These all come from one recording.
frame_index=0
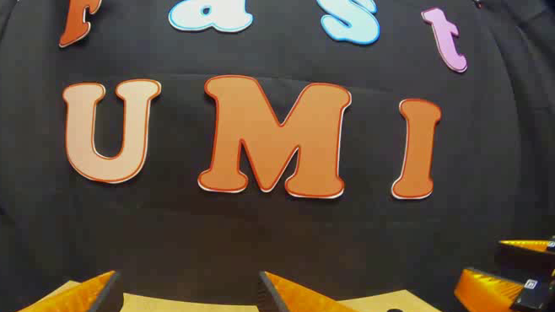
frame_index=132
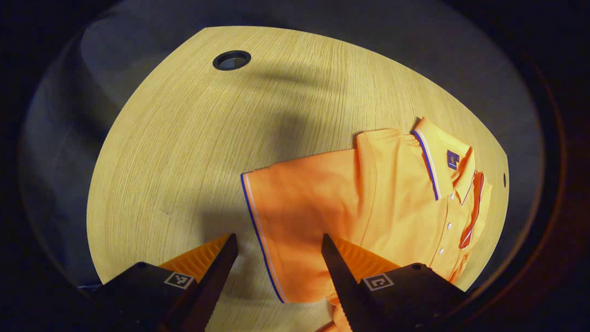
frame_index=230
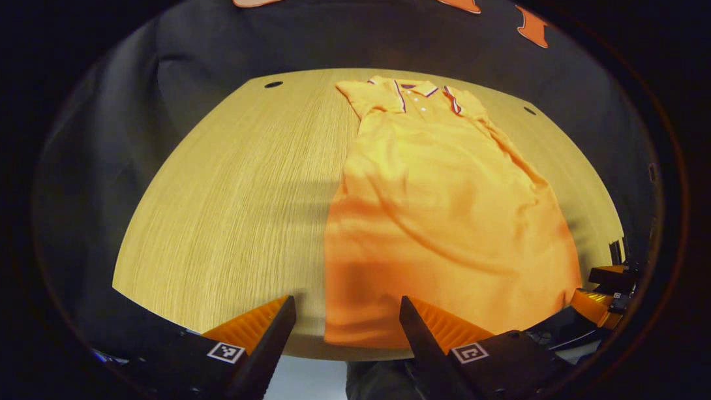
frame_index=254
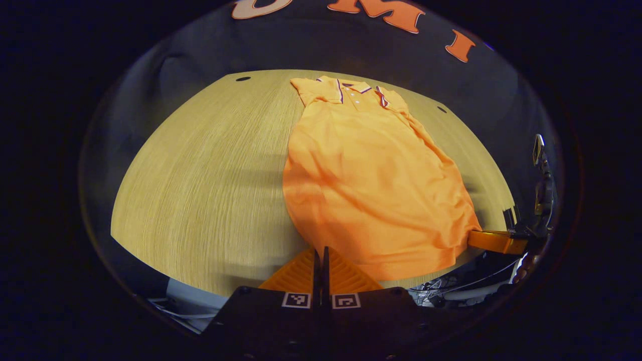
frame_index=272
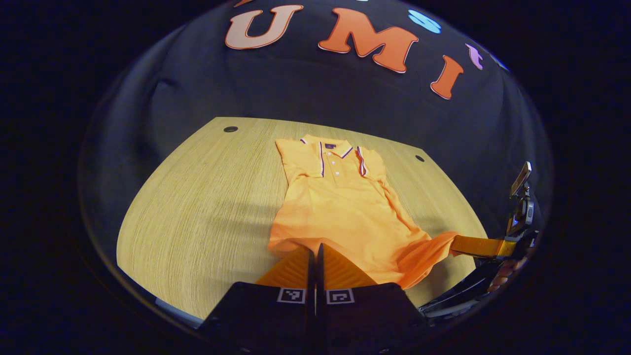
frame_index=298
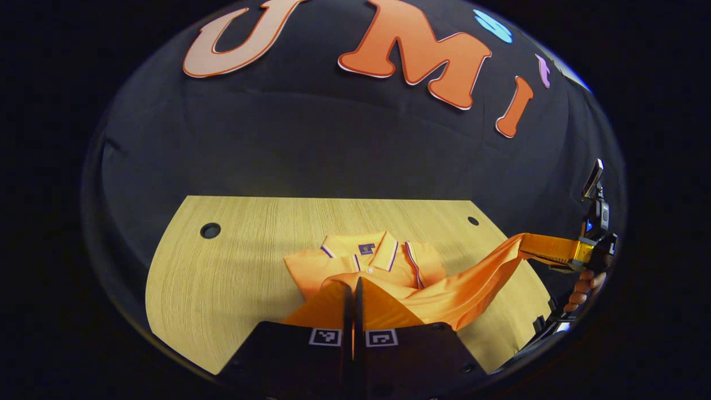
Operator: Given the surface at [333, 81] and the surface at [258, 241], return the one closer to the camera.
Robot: The surface at [333, 81] is nearer the lens.
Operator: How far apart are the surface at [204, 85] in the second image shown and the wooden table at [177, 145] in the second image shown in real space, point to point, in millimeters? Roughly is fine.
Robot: Approximately 93mm.
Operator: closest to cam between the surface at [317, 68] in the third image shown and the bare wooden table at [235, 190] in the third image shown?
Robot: The bare wooden table at [235, 190] in the third image shown sits closer.
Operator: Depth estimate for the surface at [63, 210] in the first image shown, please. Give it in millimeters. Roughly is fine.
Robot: It's about 559mm away.
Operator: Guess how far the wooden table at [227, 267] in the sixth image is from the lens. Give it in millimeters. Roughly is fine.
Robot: Roughly 279mm.
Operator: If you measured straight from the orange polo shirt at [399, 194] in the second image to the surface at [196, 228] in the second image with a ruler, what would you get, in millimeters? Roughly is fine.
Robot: About 210mm.
